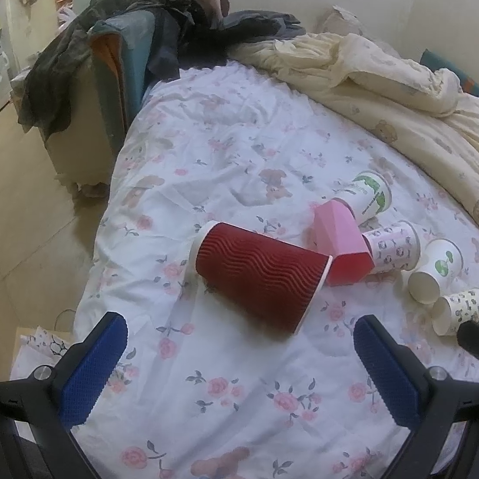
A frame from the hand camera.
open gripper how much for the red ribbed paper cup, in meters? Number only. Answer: 0.074
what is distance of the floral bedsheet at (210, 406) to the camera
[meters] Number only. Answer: 0.201
